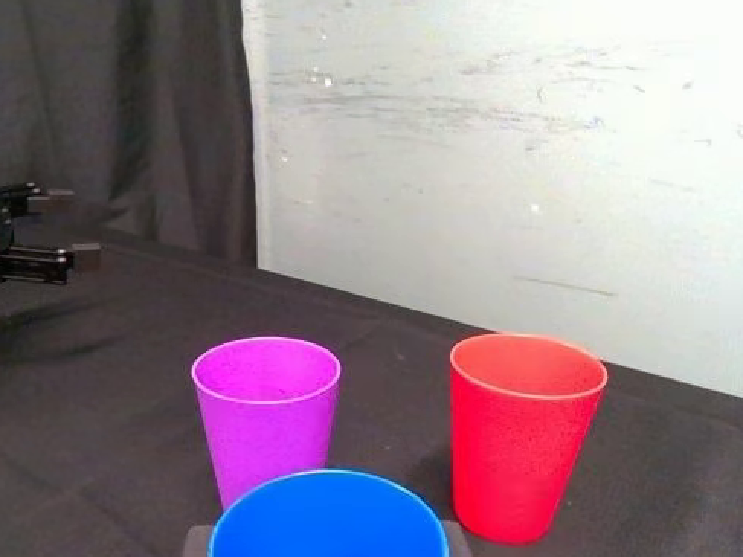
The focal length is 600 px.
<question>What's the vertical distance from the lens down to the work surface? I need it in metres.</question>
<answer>0.197 m</answer>
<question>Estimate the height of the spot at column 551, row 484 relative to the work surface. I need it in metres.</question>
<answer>0.036 m</answer>
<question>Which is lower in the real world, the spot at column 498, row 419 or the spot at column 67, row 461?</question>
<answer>The spot at column 67, row 461</answer>
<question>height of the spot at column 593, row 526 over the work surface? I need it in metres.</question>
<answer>0.000 m</answer>
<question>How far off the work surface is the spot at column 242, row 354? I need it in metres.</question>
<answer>0.075 m</answer>
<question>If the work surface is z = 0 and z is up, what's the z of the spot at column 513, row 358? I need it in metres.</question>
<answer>0.070 m</answer>
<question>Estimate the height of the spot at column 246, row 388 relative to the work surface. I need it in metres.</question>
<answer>0.057 m</answer>
